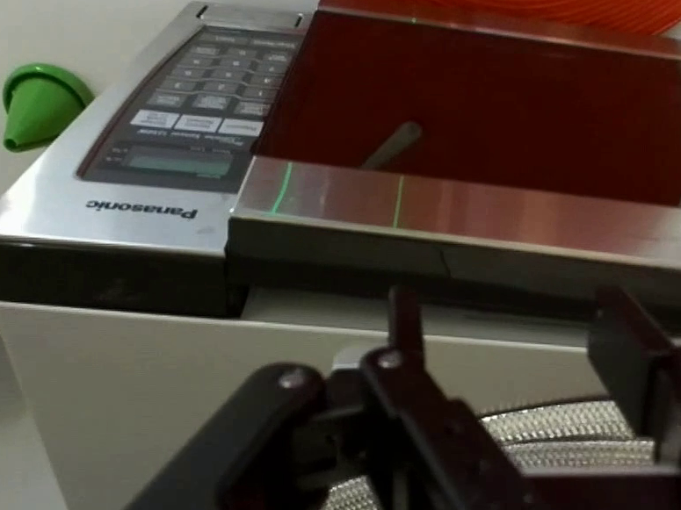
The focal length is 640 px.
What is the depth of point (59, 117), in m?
0.486
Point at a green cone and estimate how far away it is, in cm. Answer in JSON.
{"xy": [40, 108], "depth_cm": 47.8}
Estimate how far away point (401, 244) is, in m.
0.222
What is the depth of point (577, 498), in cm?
9.0
